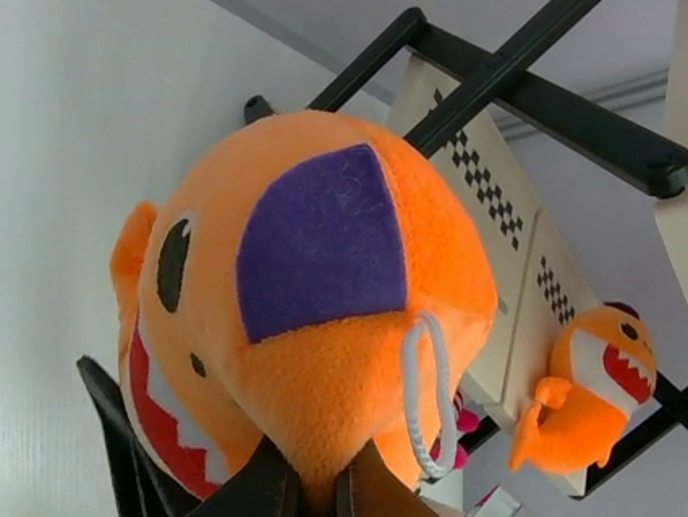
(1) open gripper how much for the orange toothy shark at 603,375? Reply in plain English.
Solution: Close to 9cm.
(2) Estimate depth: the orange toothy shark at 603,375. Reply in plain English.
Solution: 62cm.
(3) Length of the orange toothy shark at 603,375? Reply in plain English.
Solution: It's about 19cm long.
